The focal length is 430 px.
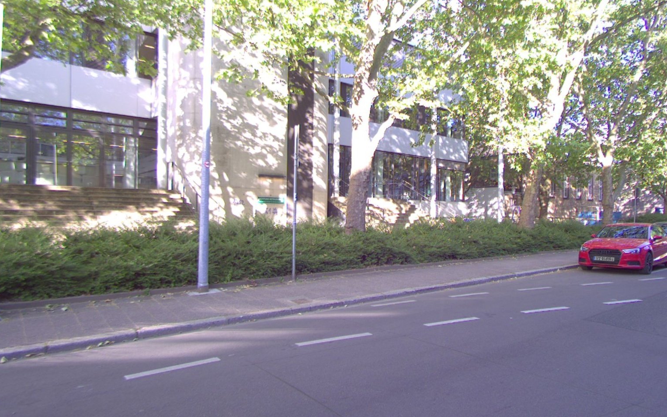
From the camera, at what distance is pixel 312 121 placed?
19490 mm

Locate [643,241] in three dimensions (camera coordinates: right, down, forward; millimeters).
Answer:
(8658, 869, 11719)

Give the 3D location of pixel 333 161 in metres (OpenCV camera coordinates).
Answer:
(0.03, -2.23, 21.53)

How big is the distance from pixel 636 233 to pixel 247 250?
11104 millimetres

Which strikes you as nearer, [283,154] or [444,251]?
[444,251]

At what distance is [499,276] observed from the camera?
1080 centimetres

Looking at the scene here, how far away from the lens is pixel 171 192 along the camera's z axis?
16.6 meters

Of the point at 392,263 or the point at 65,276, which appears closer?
the point at 65,276

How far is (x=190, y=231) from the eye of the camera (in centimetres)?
1002

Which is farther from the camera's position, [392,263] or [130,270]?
[392,263]

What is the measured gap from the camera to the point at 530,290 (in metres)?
8.74

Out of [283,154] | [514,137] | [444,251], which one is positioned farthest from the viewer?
[283,154]

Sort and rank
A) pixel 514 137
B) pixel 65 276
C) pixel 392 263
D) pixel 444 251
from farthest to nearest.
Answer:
1. pixel 514 137
2. pixel 444 251
3. pixel 392 263
4. pixel 65 276

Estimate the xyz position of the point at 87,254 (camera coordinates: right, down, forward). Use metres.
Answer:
(-4.39, 0.80, 7.97)

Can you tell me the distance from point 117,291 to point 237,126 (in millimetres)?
10826

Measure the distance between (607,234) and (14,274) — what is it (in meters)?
14.6

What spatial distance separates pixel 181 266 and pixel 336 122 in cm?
1459

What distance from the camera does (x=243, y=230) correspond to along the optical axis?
31.4ft

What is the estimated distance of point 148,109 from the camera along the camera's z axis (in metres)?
20.0

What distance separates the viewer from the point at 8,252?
284 inches

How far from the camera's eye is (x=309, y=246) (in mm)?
10102

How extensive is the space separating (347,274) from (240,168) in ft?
29.0

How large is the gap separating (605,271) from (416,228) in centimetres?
554
